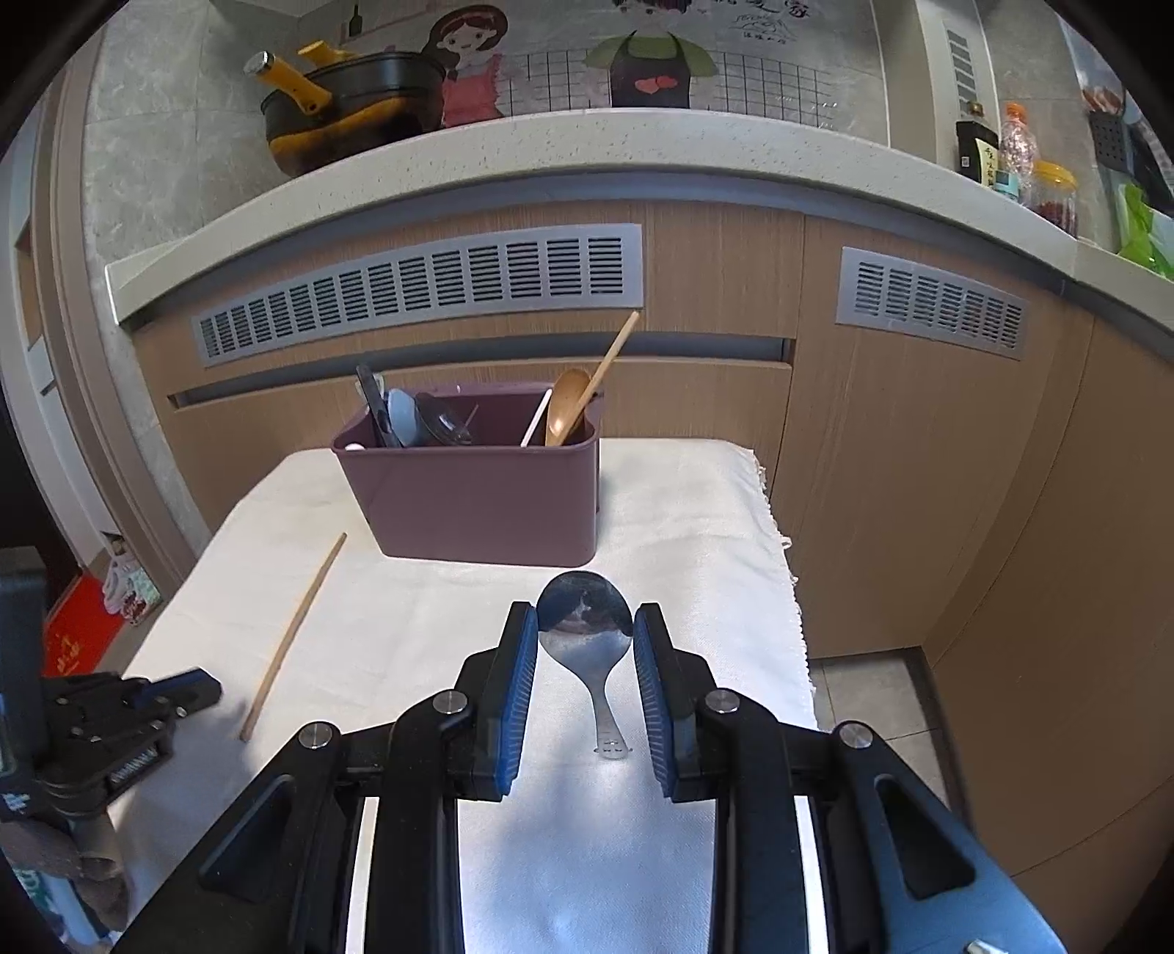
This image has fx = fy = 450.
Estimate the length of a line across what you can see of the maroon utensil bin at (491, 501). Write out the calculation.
Real span ≈ 13.2 cm
Opposite edges: (460, 560), (468, 384)
Span in the image = √((468 − 460)² + (560 − 384)²) = 176 px
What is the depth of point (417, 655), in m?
0.26
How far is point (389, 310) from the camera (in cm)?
40.2
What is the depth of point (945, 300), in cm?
32.6
